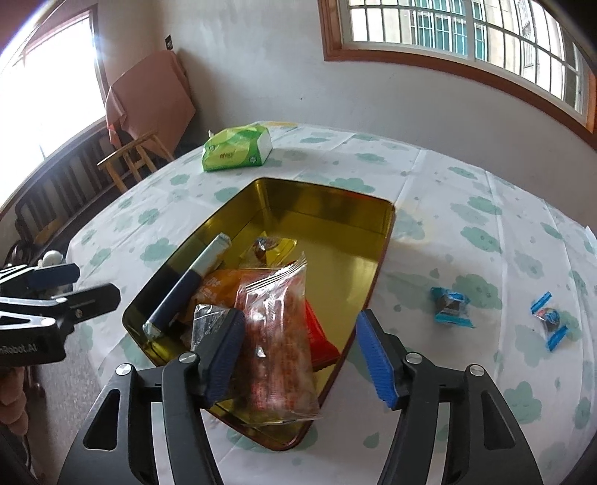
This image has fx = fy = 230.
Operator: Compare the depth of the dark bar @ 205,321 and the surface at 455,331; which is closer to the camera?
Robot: dark bar @ 205,321
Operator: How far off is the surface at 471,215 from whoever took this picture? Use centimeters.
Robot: 27.0
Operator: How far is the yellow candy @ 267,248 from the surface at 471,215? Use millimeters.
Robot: 297
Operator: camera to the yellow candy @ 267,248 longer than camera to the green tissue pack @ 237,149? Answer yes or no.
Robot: no
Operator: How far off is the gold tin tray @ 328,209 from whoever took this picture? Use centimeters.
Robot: 26.8
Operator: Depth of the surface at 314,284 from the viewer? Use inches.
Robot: 8.9
